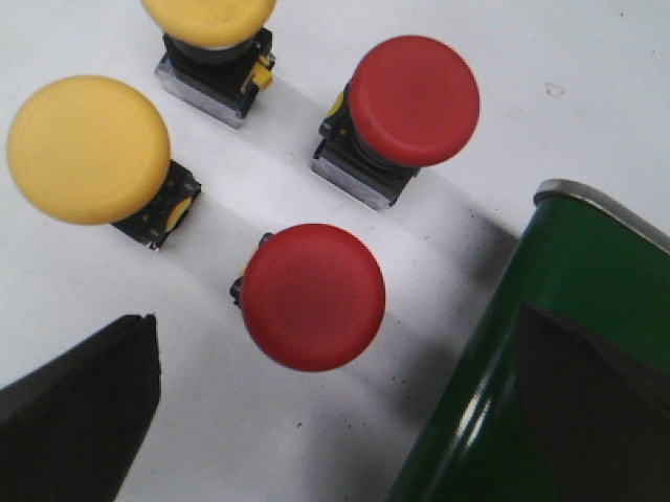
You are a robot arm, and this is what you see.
distance from camera to the yellow button at <89, 150>	12.8 centimetres
point <287, 312> range from camera	13.1 centimetres
range to point <409, 118>	14.4 centimetres
